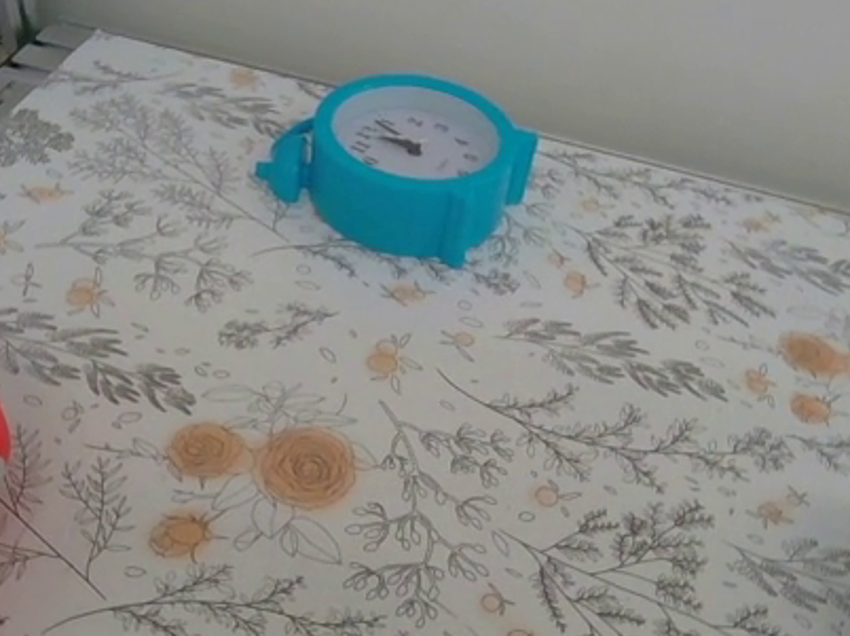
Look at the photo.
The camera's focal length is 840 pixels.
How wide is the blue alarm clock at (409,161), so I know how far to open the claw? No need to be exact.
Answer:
108 mm.
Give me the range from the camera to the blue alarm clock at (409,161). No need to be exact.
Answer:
423 mm.
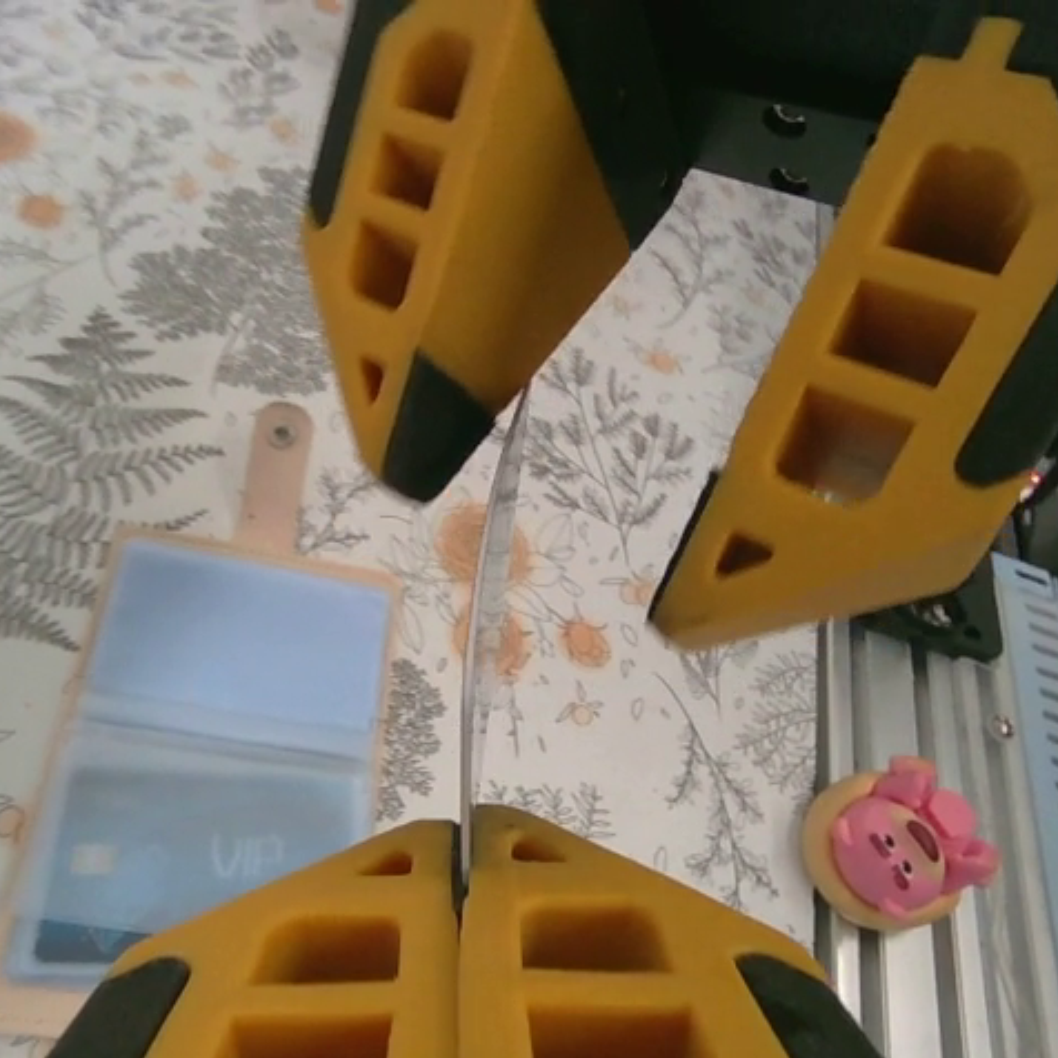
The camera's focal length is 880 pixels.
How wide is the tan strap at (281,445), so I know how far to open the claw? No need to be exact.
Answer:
21 mm.
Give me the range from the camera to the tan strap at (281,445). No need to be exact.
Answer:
325 mm.
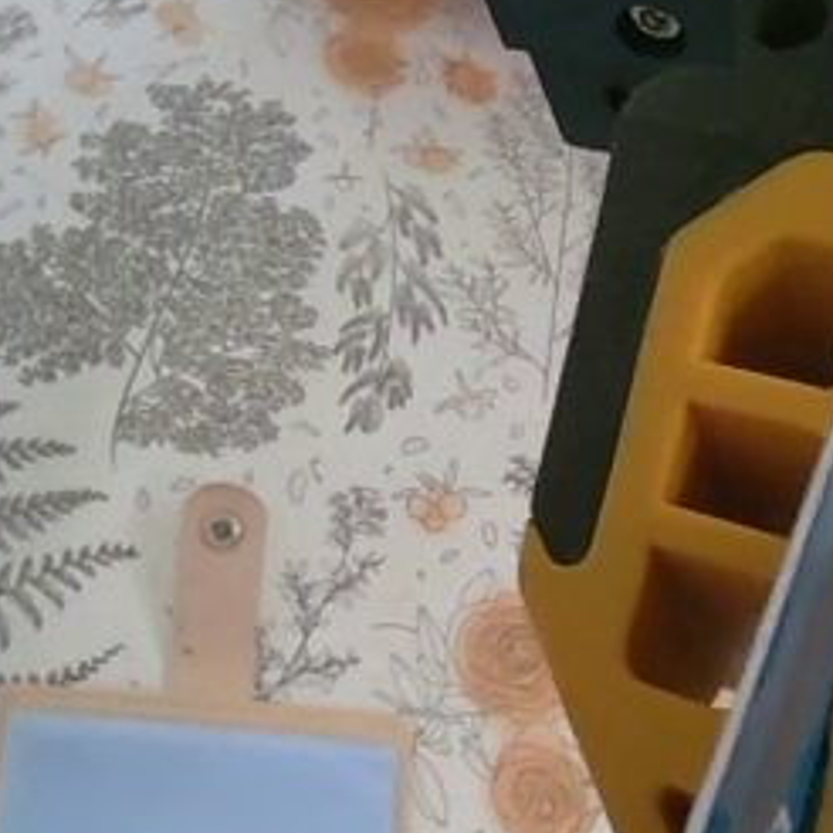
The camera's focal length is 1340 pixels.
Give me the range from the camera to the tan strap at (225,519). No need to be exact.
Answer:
345 mm.
